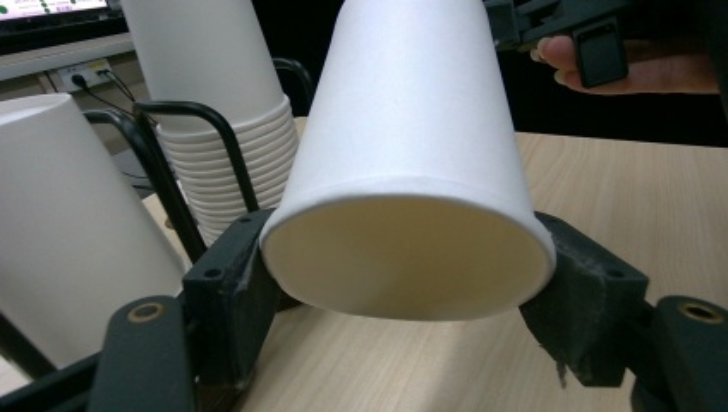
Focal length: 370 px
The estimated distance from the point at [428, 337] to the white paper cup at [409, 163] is 16.1 cm.
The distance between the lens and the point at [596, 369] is 6.5 cm.
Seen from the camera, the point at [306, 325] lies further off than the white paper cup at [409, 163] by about 15.6 cm.
